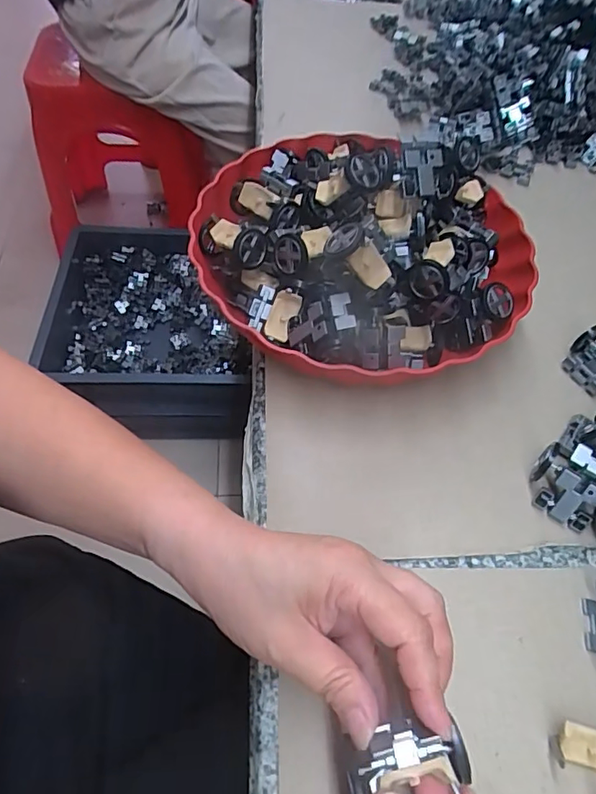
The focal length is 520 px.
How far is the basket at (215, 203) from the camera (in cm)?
37.9
